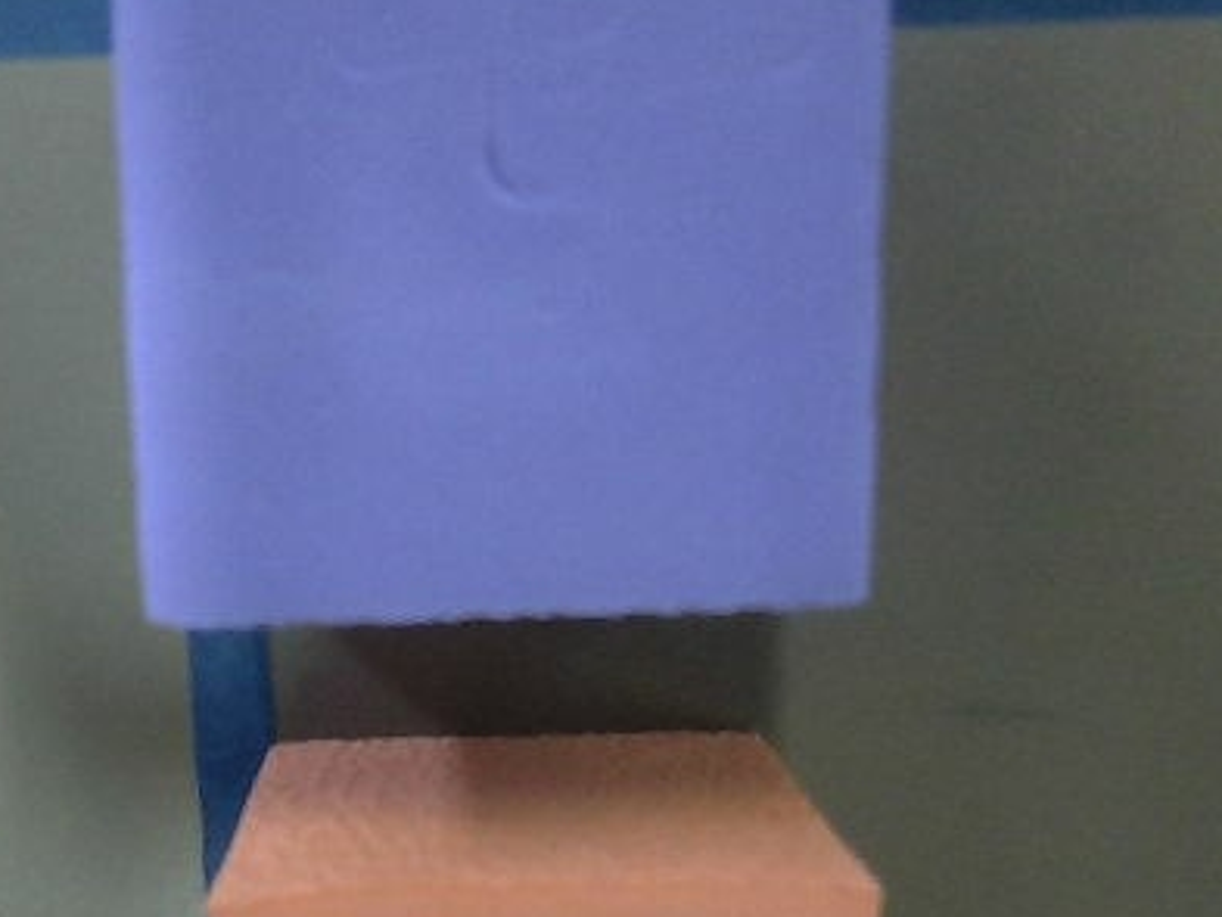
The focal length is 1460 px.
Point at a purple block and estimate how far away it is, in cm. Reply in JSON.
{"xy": [502, 216], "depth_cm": 11.2}
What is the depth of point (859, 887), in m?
0.132
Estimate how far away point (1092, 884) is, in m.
0.186
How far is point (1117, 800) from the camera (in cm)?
18.4
